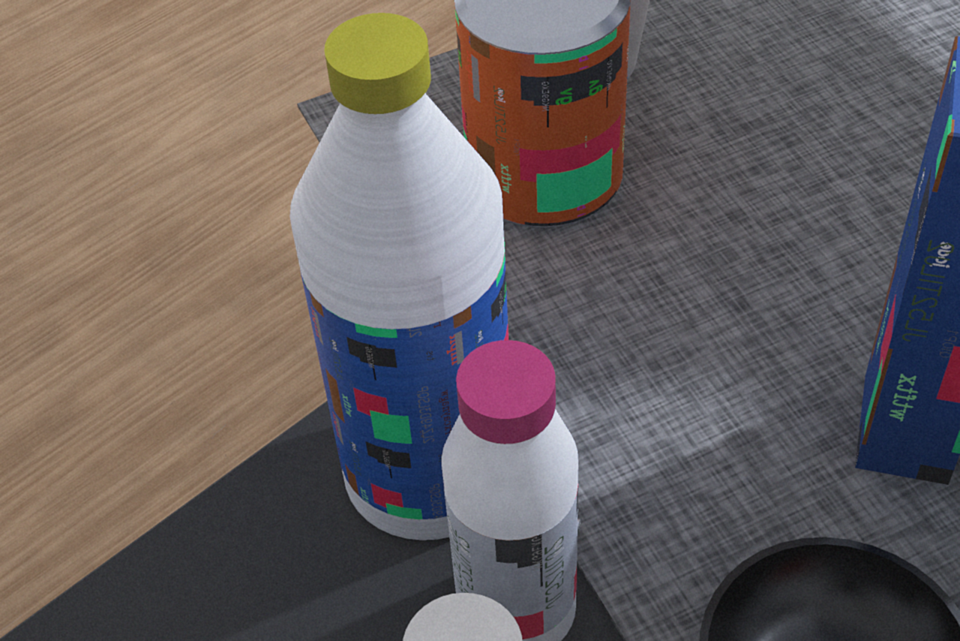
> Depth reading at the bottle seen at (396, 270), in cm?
44.1
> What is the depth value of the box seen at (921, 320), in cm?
49.7
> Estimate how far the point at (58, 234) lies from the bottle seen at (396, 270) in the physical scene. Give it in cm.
120.0
